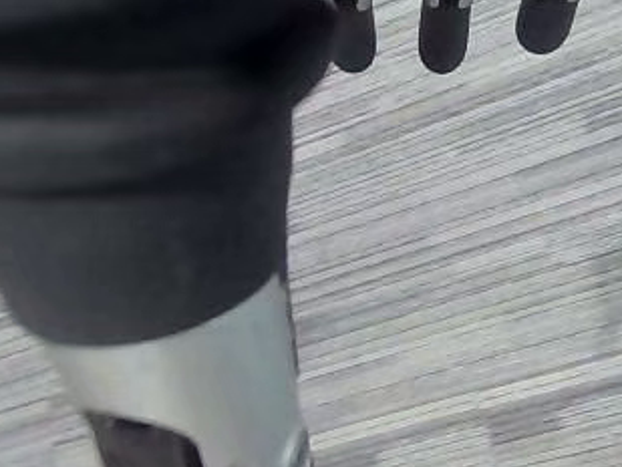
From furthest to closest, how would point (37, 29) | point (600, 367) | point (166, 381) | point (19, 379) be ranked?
point (19, 379), point (600, 367), point (166, 381), point (37, 29)

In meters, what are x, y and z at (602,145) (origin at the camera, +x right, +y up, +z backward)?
(0.271, 0.081, -0.536)

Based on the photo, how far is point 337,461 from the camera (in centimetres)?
56.7

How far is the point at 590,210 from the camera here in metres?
0.526

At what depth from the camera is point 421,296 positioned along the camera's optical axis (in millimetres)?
573

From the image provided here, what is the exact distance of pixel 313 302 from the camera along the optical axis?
623 millimetres

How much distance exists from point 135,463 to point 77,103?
42 mm

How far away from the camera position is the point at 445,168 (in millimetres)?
599

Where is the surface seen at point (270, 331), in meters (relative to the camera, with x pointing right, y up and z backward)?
(-0.004, -0.010, -0.067)

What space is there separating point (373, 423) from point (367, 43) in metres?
0.453

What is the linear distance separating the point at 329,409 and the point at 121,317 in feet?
1.802

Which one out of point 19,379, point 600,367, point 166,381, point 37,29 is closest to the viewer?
point 37,29

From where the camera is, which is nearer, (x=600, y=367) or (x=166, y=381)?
(x=166, y=381)

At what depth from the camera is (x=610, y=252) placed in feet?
1.668

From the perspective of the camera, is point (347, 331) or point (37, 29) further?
point (347, 331)

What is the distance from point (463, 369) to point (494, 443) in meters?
0.066

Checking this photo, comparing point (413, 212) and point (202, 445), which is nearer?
point (202, 445)

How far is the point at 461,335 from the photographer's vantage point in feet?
1.795

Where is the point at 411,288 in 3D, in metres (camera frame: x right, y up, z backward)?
(0.098, -0.053, -0.580)

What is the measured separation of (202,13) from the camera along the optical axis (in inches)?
1.75

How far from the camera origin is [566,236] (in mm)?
529

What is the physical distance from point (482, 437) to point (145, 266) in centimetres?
51.8

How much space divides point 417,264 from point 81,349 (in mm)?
537
